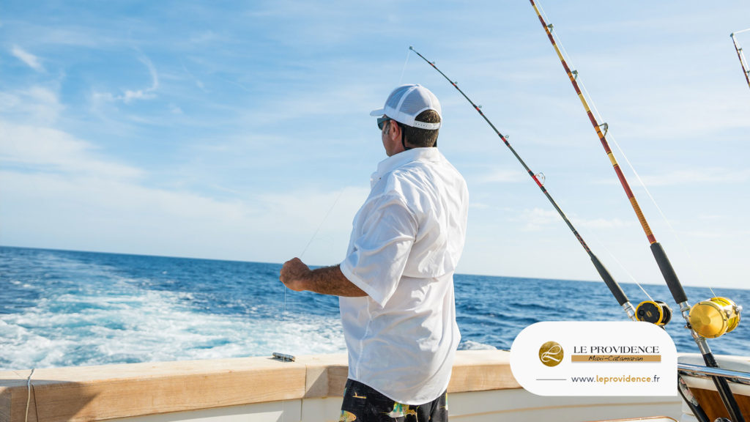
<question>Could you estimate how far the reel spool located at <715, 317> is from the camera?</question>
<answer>2.83 m</answer>
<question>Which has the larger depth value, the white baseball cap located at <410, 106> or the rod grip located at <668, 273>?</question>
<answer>the rod grip</answer>
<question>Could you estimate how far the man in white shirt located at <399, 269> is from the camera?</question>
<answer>2.20 m</answer>
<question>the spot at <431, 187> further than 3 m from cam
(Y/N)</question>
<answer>N</answer>
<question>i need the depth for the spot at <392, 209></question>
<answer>2.19 m</answer>
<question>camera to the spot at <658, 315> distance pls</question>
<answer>2.94 m</answer>
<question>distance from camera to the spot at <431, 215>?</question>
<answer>2.24 m</answer>
